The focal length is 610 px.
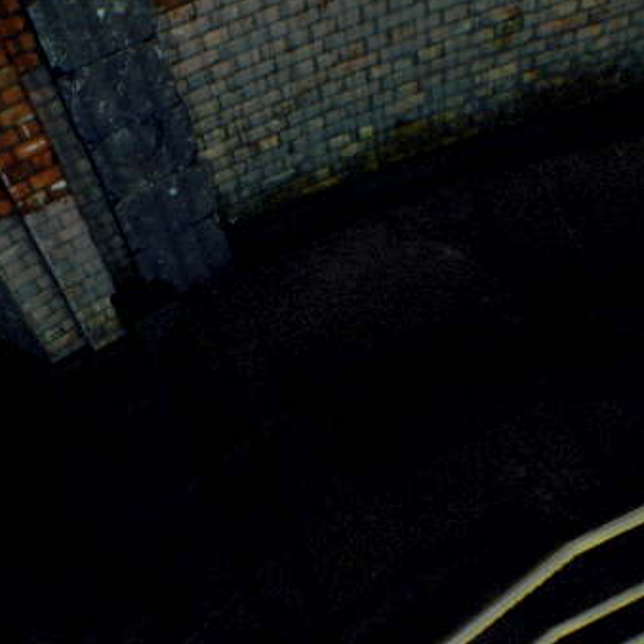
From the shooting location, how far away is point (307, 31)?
4.30 meters

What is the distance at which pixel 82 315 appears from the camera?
4153 millimetres

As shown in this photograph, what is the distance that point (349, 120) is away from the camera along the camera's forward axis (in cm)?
472

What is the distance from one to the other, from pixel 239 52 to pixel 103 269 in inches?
64.5

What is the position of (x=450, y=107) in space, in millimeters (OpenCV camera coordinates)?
(845, -1489, 4922)

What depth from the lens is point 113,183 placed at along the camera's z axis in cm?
388

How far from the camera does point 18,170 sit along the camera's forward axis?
356 centimetres

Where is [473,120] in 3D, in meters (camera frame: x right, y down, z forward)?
(1.03, -1.42, 5.02)

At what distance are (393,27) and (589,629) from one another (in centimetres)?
377

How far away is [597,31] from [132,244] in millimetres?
3458

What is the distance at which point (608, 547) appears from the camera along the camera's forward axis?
299 centimetres

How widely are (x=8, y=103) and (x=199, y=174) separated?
124 centimetres

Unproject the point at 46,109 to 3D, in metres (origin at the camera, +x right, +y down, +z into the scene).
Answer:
(-1.68, -1.26, 3.66)

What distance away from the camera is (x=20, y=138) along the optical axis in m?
3.52

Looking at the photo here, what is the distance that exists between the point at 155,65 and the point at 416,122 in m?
2.01

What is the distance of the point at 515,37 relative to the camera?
15.7ft

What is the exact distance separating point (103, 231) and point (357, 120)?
1.98 metres

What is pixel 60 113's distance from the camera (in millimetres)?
3712
